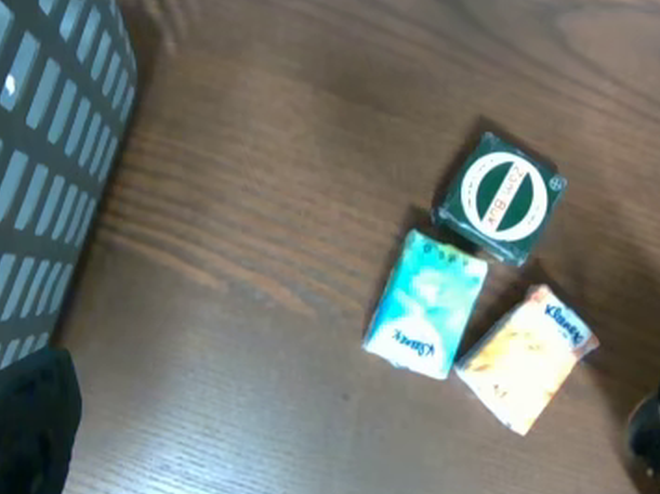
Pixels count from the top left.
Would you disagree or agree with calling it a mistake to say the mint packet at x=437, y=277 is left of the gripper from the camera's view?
Agree.
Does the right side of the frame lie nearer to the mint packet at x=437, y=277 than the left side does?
Yes.
